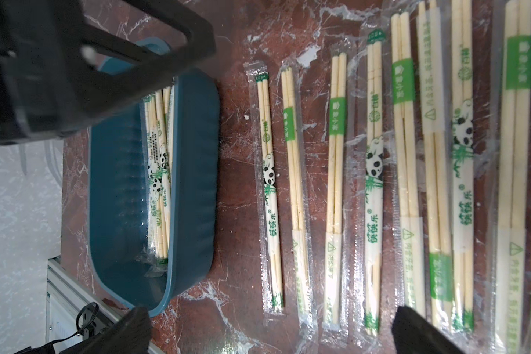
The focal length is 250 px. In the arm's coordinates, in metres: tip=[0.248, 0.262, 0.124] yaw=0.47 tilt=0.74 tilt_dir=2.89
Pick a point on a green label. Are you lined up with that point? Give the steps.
Green label: pixel (403, 70)
Spot straight below the gripper: (354, 247)
Gap right in the image ≈ 0.032 m
Gap up in the image ≈ 0.117 m
Image right, in the arm's axes = (cos(yaw), sin(yaw)) = (cos(0.47), sin(0.47)) = (0.892, 0.453)
Image up, in the arm's axes = (-sin(yaw), cos(yaw)) = (-0.453, 0.892)
Move = gap right × image right + gap up × image up = 0.032 × (0.892, 0.453) + 0.117 × (-0.453, 0.892) = (-0.024, 0.119) m
Target = tip + move = (0.248, 0.262) + (-0.024, 0.119) = (0.224, 0.381) m
Distance to move = √((-0.024)² + 0.119²) = 0.121 m
Lined up (within 0.02 m)? 0.121 ≥ 0.02, so no
